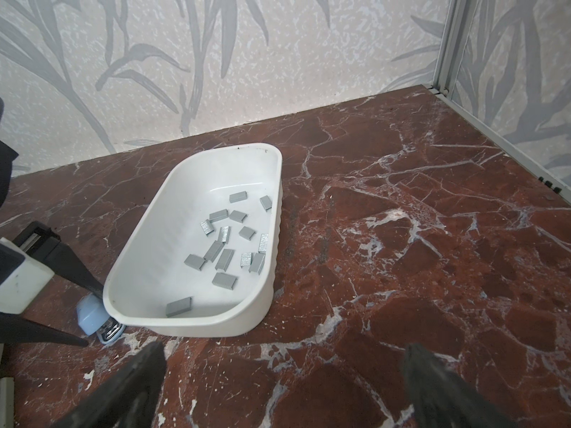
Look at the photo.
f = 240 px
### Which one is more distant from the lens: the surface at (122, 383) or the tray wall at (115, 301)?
It's the tray wall at (115, 301).

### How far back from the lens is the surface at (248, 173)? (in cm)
I'd estimate 37.7 centimeters.

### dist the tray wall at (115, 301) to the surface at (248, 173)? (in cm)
Close to 23.0 centimeters.

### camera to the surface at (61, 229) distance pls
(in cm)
41.6 centimeters from the camera.

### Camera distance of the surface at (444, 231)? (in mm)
Approximately 276 millimeters.

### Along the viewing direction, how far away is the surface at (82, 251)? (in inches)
That's 14.4 inches.

